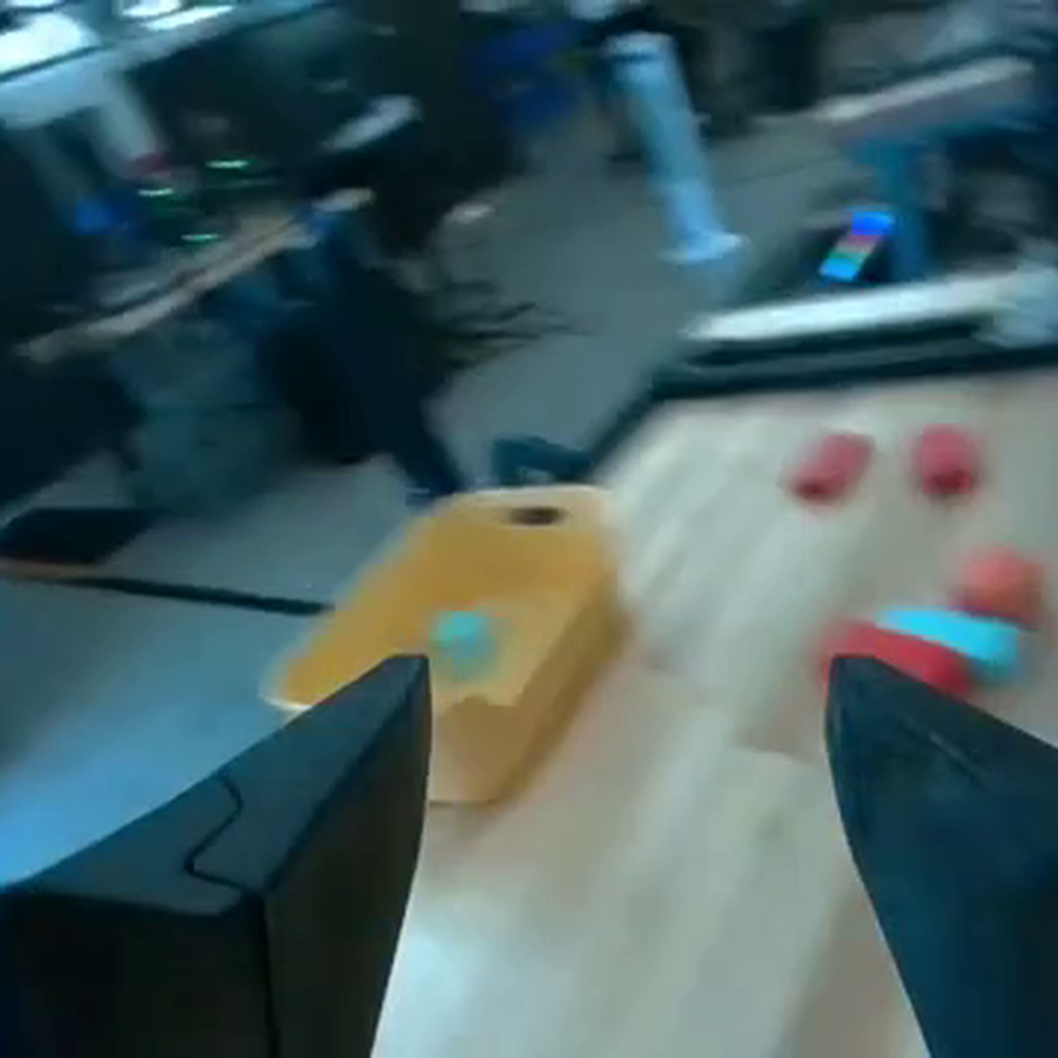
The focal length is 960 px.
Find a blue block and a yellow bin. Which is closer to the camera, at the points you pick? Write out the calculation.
Blue block: pixel (980, 636), depth ≈ 44.5 cm
Yellow bin: pixel (504, 556), depth ≈ 64.6 cm
Compare the depths: 44.5 < 64.6
Closer: blue block
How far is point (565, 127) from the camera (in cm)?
563.5
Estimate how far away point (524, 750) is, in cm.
50.3
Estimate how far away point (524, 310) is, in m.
4.464
